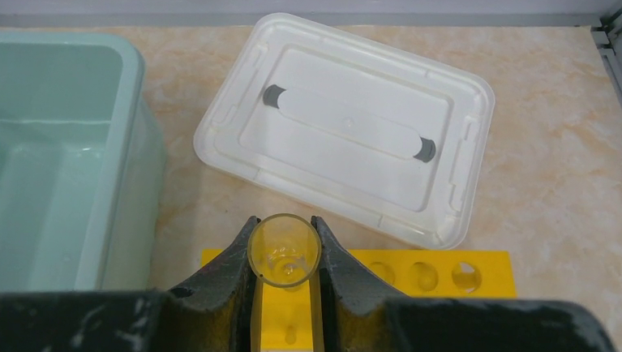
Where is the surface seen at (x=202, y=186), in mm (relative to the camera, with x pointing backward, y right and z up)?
(-363, -114, -11)

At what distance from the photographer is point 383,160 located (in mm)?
382

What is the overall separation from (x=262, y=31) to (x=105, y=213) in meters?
0.304

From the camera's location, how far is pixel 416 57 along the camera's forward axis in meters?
0.419

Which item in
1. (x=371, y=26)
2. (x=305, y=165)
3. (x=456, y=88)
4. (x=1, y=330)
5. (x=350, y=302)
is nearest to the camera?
(x=1, y=330)

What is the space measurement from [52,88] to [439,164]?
0.374m

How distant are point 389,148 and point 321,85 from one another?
0.356ft

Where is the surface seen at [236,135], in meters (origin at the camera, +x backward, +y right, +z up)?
(-0.378, -0.081, 0.044)

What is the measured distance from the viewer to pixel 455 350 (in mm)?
32

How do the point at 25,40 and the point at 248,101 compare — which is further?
the point at 248,101

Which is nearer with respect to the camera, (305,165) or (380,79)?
(305,165)

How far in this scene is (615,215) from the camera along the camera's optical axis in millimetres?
379

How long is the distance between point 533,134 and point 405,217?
191mm

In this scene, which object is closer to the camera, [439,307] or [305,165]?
[439,307]

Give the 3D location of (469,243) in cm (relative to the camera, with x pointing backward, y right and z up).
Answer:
(-35.9, 16.0, -6.9)

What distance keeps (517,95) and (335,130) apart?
229 millimetres

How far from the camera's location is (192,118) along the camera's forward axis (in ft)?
1.282

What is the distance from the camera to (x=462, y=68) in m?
0.436

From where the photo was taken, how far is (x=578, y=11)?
0.490m

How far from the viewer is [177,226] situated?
347mm

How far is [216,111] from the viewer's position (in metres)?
0.381

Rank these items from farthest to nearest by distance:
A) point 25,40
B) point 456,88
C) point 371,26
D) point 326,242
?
point 371,26, point 456,88, point 25,40, point 326,242

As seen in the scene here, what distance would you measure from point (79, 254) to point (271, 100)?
0.252 meters
